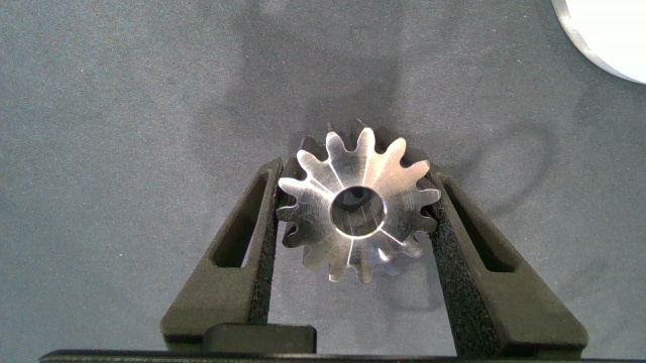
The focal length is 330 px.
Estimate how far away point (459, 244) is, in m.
0.085
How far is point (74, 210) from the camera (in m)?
0.149
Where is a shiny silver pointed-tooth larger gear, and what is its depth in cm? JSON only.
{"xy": [357, 218], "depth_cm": 11.8}
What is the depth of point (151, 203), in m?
0.149
